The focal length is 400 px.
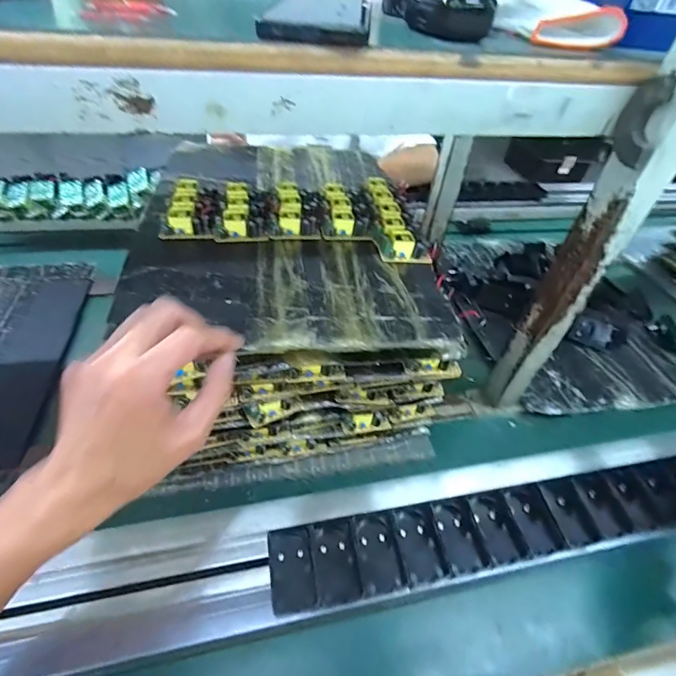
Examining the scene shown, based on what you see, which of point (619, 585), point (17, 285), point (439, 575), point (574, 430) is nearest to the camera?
point (439, 575)

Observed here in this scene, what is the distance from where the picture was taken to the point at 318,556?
402 mm

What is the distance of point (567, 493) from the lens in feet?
1.517

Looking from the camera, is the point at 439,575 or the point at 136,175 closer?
the point at 439,575

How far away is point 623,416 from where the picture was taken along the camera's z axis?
60.7cm

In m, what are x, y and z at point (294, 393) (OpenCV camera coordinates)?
(-0.049, 0.062, 0.445)

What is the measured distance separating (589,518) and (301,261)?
43.1cm

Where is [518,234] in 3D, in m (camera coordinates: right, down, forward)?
(0.453, -0.259, 1.004)

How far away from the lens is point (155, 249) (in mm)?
503

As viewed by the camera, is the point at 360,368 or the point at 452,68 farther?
the point at 360,368

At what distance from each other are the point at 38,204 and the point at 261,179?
1.530ft

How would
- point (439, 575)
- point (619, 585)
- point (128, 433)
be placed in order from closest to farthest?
point (128, 433) < point (439, 575) < point (619, 585)

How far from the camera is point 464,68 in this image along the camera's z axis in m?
0.300

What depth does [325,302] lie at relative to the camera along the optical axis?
419mm

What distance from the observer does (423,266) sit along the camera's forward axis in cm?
48.9

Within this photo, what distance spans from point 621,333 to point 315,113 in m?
0.710

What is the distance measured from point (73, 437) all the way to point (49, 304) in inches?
22.22

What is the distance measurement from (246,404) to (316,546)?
162 millimetres

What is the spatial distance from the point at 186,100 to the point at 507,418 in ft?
1.851

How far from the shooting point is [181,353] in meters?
0.256

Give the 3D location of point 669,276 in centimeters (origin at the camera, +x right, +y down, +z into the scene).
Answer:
(74.1, -13.8, 89.3)

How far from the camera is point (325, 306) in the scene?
414 mm
